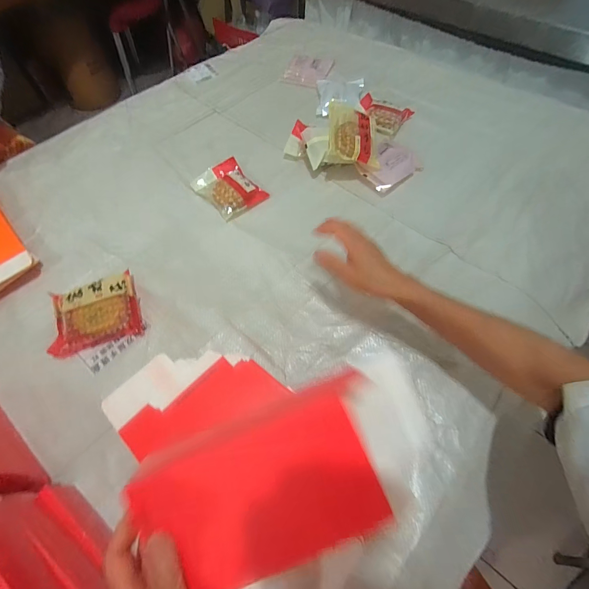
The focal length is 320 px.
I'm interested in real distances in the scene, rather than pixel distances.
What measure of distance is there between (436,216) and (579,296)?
253mm

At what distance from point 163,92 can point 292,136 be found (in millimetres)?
412

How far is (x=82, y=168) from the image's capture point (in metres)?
0.67

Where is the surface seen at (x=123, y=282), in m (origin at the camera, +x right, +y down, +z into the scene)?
(-0.262, -0.019, 0.490)

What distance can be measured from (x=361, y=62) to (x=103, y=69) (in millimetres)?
1751

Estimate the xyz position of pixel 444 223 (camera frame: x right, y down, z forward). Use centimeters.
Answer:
(26.5, -12.6, 56.8)

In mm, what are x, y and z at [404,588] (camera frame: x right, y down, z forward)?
(111, 295, 322)

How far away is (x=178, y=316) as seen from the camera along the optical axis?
0.49 metres

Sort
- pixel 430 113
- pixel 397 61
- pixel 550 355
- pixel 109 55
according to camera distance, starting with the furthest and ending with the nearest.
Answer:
pixel 109 55 → pixel 397 61 → pixel 430 113 → pixel 550 355

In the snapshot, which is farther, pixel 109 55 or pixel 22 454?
pixel 109 55

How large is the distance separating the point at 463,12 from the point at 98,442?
1.62m

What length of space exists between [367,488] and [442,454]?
21.1 cm

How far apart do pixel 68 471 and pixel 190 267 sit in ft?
1.03

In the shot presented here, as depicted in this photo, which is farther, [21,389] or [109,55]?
[109,55]

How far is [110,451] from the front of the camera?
401 mm

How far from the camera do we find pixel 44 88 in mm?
1795

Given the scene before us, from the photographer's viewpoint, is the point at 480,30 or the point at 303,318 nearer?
the point at 303,318

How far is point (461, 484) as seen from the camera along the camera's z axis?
0.37 meters

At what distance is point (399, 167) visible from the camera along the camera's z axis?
0.63m

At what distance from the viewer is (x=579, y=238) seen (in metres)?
0.55

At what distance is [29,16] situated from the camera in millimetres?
1503

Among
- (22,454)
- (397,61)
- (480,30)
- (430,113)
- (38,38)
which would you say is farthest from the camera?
(38,38)

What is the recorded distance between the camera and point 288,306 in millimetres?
491
